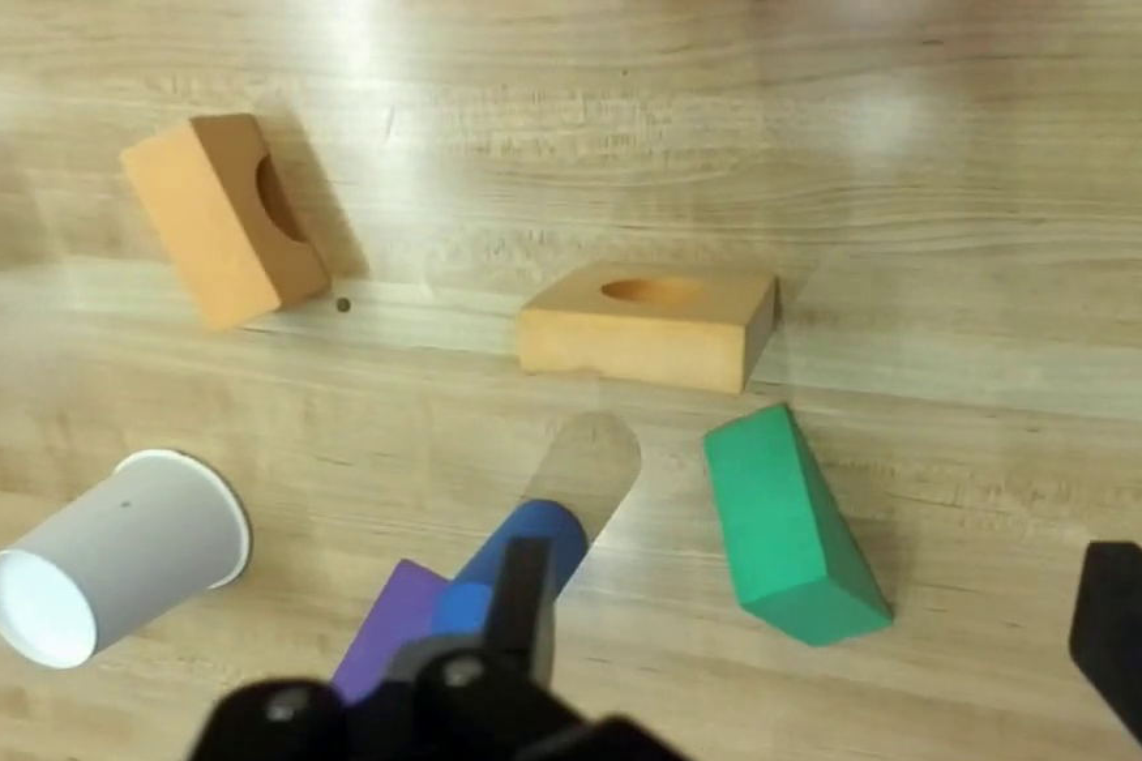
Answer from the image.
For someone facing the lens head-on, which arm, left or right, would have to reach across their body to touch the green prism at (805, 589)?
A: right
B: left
A
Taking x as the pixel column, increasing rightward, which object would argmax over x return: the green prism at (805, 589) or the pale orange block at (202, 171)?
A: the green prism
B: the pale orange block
A
